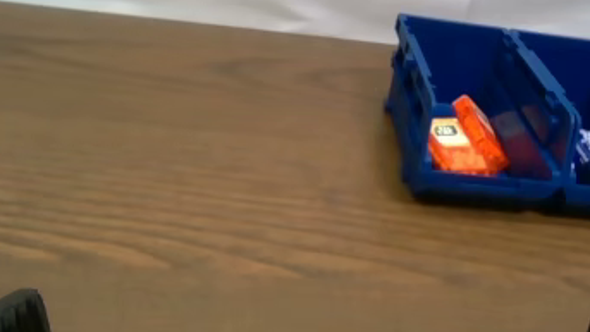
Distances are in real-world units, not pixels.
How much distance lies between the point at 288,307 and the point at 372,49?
1.196ft

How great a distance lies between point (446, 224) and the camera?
385mm

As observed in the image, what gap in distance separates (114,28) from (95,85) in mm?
117

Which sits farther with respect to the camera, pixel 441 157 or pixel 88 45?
pixel 88 45

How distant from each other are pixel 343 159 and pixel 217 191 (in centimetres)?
10.4

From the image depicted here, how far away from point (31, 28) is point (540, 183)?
482 mm

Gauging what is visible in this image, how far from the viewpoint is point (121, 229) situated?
34.5 cm

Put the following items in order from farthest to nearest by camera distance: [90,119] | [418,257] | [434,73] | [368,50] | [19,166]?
[368,50]
[434,73]
[90,119]
[19,166]
[418,257]

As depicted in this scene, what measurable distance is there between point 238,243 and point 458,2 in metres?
0.384

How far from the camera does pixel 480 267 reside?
355 millimetres

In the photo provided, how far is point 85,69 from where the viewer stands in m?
0.493

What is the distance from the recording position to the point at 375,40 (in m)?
0.608

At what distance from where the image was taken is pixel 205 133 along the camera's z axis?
43.8 centimetres

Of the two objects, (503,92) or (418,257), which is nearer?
(418,257)

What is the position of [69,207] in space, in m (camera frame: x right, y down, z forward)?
(-0.141, 0.025, 0.355)

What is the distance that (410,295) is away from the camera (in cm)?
33.1

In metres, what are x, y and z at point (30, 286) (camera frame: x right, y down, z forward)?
(-0.141, 0.064, 0.305)

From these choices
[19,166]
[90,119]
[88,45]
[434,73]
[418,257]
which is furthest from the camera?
[88,45]

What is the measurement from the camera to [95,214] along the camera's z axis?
35.4 cm

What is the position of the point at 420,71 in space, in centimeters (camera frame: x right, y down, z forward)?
(8.7, -6.6, 38.2)

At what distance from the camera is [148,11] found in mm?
592

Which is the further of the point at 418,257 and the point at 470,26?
the point at 470,26

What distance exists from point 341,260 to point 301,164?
9.8 centimetres
